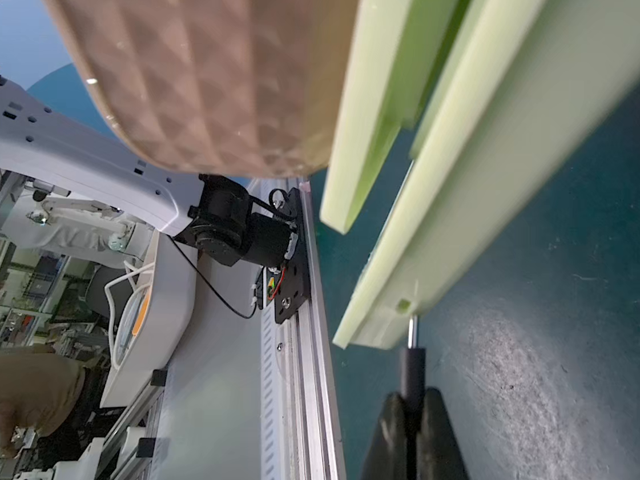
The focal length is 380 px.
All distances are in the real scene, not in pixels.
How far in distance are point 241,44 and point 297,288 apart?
46.8 cm

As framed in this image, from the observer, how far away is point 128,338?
3.078ft

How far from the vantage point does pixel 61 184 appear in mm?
447

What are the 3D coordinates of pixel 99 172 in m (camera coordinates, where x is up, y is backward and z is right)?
(0.068, -0.448, -0.216)

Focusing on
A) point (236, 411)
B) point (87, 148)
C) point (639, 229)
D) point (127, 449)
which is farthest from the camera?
point (127, 449)

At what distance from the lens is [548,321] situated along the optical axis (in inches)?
8.85

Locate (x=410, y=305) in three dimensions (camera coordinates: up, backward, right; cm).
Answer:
(-1.5, -9.3, 2.3)

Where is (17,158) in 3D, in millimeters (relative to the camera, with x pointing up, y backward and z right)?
(73, -418, -268)

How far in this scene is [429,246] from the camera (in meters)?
0.071

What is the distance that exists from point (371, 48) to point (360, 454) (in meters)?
0.357

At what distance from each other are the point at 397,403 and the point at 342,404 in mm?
318

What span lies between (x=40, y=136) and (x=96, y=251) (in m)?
1.195

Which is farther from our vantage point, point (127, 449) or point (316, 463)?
point (127, 449)

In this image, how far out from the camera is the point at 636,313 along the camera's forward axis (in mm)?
182

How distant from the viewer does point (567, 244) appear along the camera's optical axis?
0.741ft

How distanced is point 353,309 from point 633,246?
193mm

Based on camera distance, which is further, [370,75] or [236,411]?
[236,411]

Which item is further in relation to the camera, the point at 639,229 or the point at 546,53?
the point at 639,229

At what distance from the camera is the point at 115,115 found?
78 millimetres

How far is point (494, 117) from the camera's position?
0.147 feet

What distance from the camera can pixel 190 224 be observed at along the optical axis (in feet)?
1.653

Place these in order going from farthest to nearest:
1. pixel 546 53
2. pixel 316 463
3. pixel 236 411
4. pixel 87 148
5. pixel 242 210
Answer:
pixel 236 411 > pixel 242 210 > pixel 87 148 > pixel 316 463 > pixel 546 53

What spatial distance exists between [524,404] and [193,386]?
0.633m
